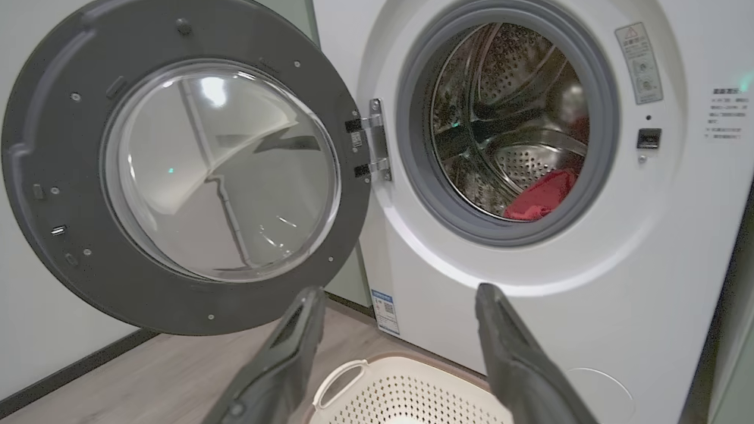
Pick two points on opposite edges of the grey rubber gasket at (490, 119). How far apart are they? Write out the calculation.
True size ≈ 32.1 cm
Edge pixels: (396, 117), (619, 122)
Size in pixels = √((619 − 396)² + (122 − 117)²) = 223 px
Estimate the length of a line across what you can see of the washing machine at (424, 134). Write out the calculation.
True size ≈ 74.2 cm
Edge pixels: (38, 44), (741, 209)
Size in pixels = √((741 − 38)² + (209 − 44)²) = 722 px
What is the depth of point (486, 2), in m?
0.443
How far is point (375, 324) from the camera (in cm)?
96.5
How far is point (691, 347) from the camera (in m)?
0.448
